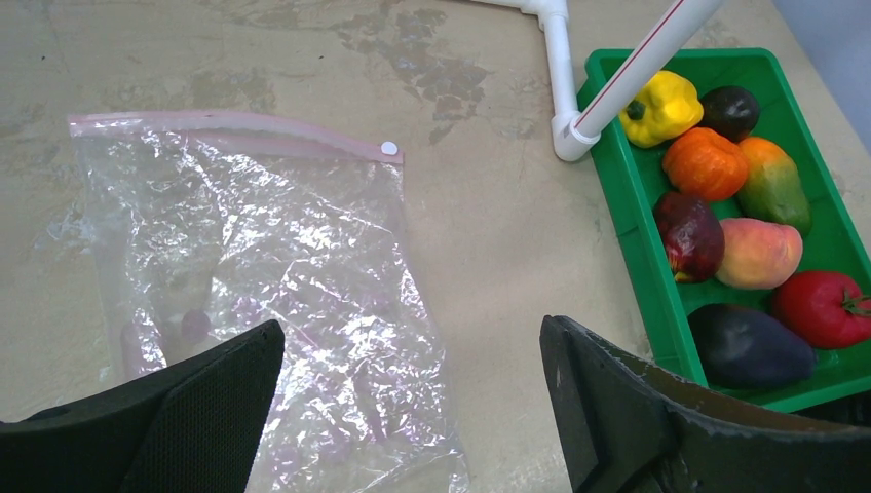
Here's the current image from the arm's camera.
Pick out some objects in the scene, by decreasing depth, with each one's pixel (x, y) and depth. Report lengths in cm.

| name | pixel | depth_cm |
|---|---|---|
| green orange mango | [772, 192] | 45.6 |
| yellow bell pepper | [669, 105] | 43.7 |
| white PVC pipe frame | [574, 133] | 42.7 |
| red tomato | [829, 310] | 40.8 |
| green plastic bin | [633, 179] | 40.6 |
| peach | [758, 254] | 40.2 |
| dark red apple | [691, 234] | 39.7 |
| purple eggplant | [741, 347] | 37.3 |

